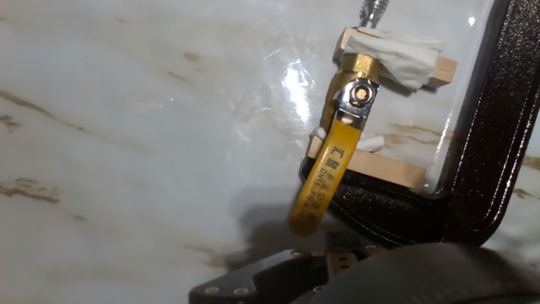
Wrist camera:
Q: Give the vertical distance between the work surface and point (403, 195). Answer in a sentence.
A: It's 1.6 centimetres up.
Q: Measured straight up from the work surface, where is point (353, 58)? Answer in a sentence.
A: Its height is 2.6 centimetres.
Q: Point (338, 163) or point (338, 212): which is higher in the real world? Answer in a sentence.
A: Point (338, 163) is higher.
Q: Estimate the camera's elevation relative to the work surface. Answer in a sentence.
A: The camera is at 27.0 centimetres.
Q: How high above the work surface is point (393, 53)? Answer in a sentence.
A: Its height is 3.3 centimetres.
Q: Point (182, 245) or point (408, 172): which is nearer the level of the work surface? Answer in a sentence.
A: Point (182, 245) is lower.
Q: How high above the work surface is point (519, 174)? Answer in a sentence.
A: It's 0.0 centimetres up.
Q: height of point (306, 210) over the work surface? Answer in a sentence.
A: It's 6.4 centimetres up.
